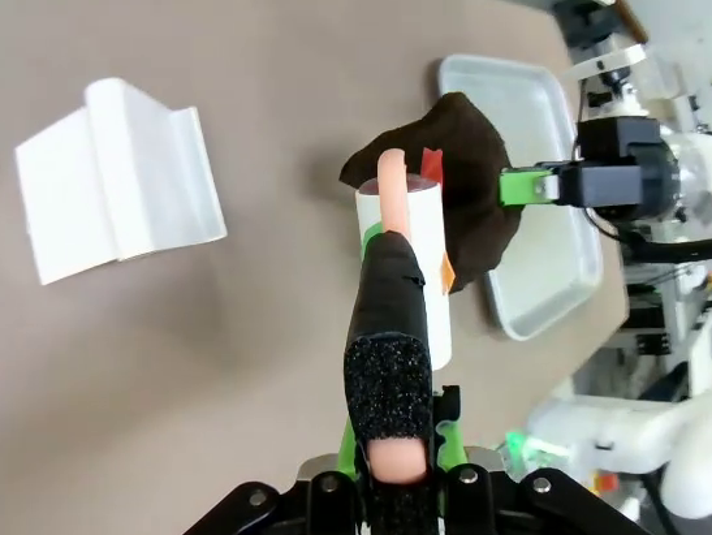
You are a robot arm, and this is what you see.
**Find the distance between the spot at pixel x=73, y=400 and the camera. Give it in cm.**
28.6

**Find the real distance, not the image one, between the spot at pixel x=57, y=186 and the spot at pixel x=184, y=123. Give it in cm.**
11.0

**What's the distance to the spot at pixel x=57, y=186 from the camera position, in cm?**
26.3

